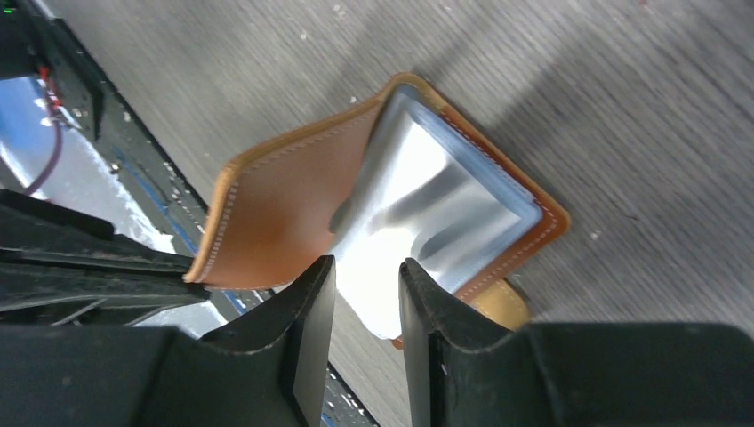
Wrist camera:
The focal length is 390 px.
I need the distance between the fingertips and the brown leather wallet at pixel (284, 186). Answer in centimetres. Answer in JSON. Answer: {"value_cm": 6}
